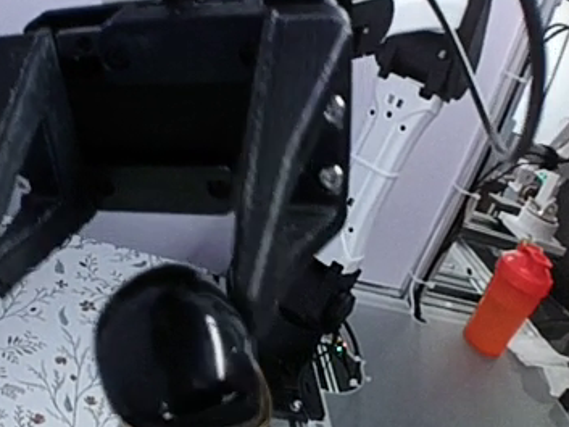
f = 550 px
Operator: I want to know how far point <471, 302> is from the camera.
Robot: I'd estimate 93.7 centimeters.
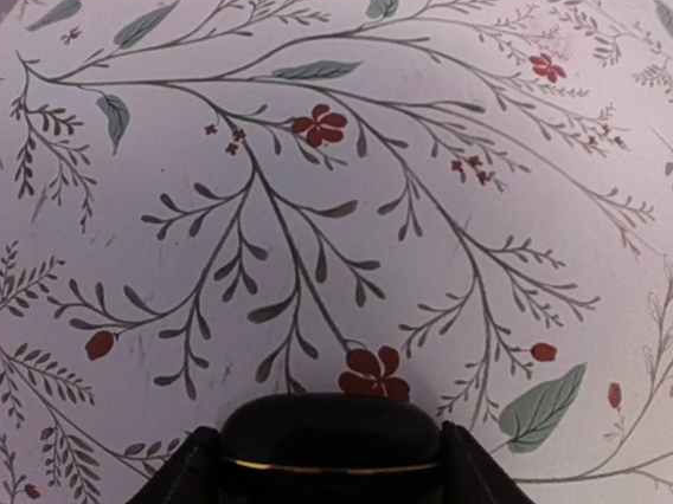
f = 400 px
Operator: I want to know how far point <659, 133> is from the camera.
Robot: I'd estimate 12.2 centimeters.
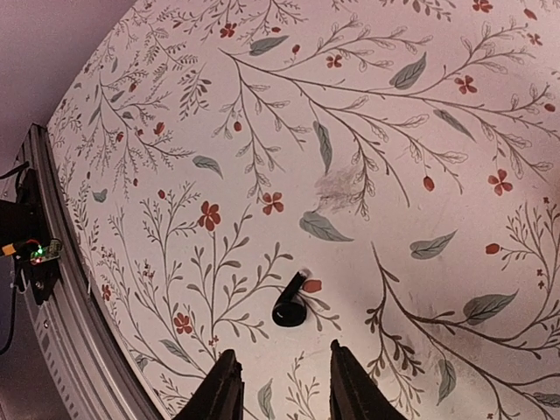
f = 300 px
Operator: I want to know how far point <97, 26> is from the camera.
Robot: I'd estimate 35.3 centimeters.
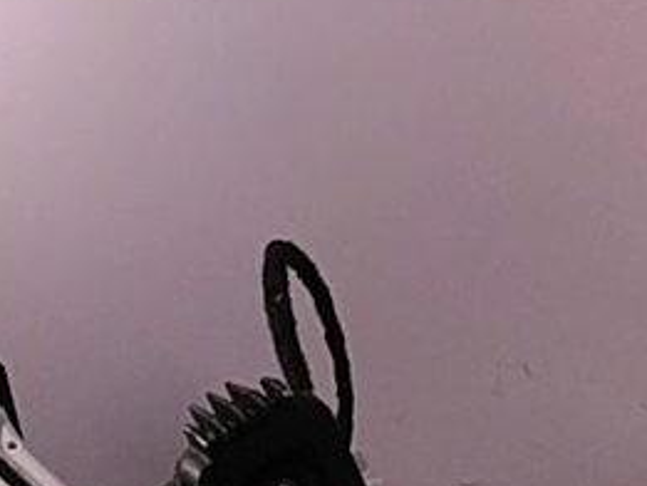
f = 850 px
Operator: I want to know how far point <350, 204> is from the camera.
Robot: I'd estimate 64.6 centimeters.
